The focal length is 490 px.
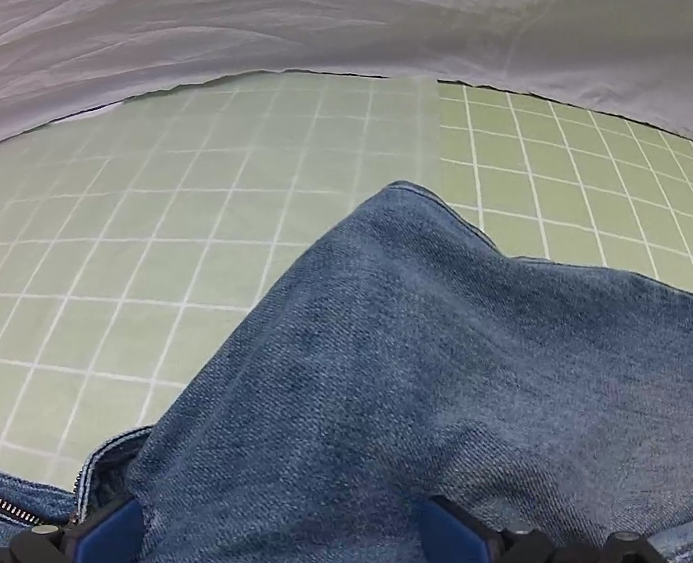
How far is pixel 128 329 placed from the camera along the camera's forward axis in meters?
0.239

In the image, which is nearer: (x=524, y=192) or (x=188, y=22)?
(x=524, y=192)

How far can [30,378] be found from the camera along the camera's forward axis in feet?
0.721

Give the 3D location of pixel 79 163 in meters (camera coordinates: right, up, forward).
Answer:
(-0.203, 0.103, 0.344)

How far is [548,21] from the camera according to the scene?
13.81 inches

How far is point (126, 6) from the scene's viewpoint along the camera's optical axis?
35.4 centimetres

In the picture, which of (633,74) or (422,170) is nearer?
(422,170)

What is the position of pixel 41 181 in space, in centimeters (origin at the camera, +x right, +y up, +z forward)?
(-23.3, 9.1, 33.5)

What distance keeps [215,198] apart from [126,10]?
0.731 ft

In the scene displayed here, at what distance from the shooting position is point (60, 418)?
0.205 meters

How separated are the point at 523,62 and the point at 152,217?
0.327 m

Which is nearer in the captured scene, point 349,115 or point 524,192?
point 524,192

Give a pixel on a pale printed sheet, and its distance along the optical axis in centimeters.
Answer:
[216, 7], 36.6 centimeters

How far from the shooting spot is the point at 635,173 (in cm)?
33.0

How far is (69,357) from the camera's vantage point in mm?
228

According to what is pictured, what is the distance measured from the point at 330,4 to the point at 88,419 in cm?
35.5

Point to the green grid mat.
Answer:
(184, 252)

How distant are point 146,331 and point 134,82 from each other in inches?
11.18

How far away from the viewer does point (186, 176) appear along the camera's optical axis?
32.0 cm
